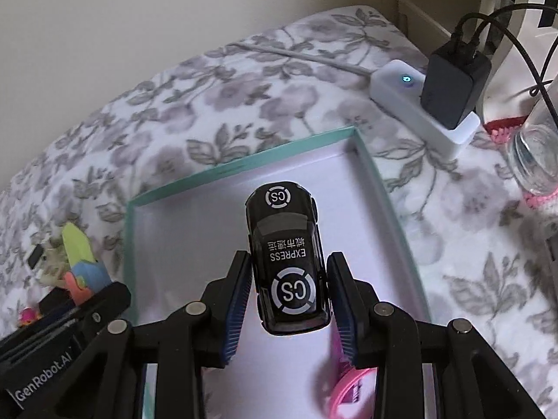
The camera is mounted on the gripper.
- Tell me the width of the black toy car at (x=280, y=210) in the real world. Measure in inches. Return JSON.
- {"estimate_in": 1.1}
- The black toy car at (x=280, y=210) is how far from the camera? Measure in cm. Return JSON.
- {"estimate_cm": 11.6}
